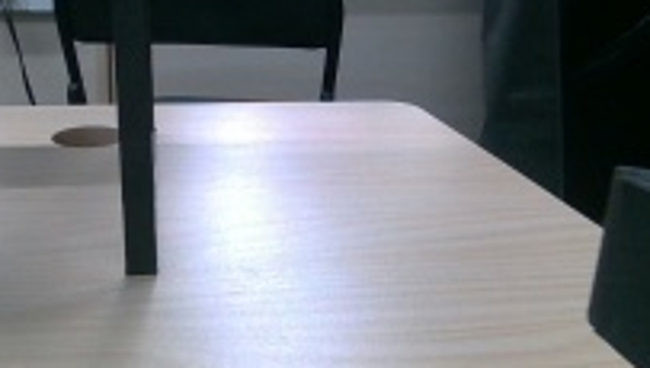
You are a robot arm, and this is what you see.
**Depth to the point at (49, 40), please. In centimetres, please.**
The point at (49, 40) sits 137.4 cm from the camera.

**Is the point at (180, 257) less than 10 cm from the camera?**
no

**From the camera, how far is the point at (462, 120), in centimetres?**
The camera sees the point at (462, 120) at a depth of 162.4 cm.

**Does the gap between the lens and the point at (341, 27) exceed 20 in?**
yes

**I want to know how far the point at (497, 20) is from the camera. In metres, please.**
The point at (497, 20) appears at a camera distance of 1.374 m.

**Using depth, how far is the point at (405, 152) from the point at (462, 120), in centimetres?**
Between the point at (405, 152) and the point at (462, 120), the distance is 119.7 cm.

